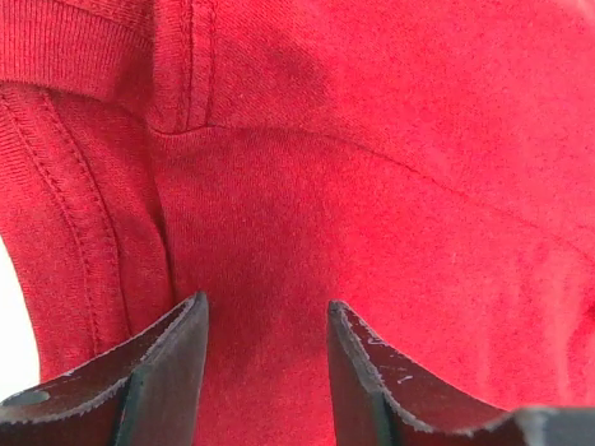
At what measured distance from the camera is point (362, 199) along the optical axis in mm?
162

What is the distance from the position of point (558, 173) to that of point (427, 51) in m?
0.078

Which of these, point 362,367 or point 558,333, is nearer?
point 362,367

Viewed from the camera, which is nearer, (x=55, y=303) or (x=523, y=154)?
(x=55, y=303)

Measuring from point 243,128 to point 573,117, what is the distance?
13.1 cm

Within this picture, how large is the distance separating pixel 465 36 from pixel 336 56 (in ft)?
0.162

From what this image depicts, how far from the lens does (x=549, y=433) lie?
0.104 ft

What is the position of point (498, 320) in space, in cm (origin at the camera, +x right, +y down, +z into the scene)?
(8.0, 3.9, 19.8)

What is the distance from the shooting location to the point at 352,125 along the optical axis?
14.9cm

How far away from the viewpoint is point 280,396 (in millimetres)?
167

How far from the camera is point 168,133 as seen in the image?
130 mm

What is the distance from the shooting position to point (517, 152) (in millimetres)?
182

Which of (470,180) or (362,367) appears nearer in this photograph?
(362,367)

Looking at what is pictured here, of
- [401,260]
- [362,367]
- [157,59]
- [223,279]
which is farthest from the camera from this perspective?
[401,260]

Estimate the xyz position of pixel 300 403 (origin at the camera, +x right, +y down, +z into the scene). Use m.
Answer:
(0.001, 0.063, 0.171)

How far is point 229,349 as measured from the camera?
0.157 m

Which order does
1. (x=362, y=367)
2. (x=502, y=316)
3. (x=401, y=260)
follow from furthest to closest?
1. (x=502, y=316)
2. (x=401, y=260)
3. (x=362, y=367)

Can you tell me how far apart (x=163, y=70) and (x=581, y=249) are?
0.182m

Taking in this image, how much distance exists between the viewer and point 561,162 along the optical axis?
0.193 metres

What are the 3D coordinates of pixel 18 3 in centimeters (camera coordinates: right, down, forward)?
(-6.0, -4.7, 10.8)

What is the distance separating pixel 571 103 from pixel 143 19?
155 mm

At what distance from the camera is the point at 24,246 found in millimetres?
124

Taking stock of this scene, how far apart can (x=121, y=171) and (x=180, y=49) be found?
0.114 ft
